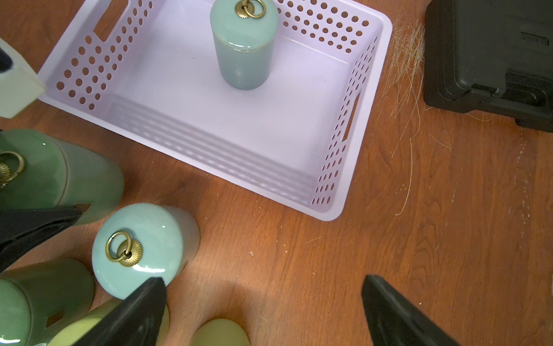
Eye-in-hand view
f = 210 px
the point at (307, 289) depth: 11 inches.
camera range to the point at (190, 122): 12 inches.
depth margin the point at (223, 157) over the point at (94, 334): 9 inches.
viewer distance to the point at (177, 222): 8 inches.
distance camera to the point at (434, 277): 12 inches.
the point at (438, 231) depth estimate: 13 inches.
